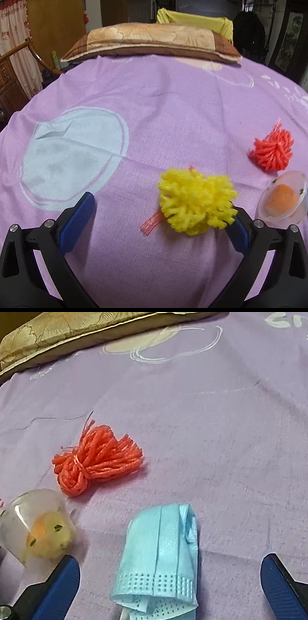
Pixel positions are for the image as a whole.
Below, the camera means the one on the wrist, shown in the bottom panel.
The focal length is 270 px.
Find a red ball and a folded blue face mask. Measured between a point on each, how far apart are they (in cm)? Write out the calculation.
Red ball: at (96, 465), depth ≈ 19.1 cm
Folded blue face mask: at (166, 552), depth ≈ 12.2 cm
Gap across the image ≈ 7.0 cm
Depth gap = 19.1 - 12.2 = 6.9 cm
Total distance = √(gap across the image² + depth gap²) = √(7.0² + 6.9²) = 9.8 cm
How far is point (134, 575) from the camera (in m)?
0.12
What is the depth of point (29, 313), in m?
1.76
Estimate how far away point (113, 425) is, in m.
0.26
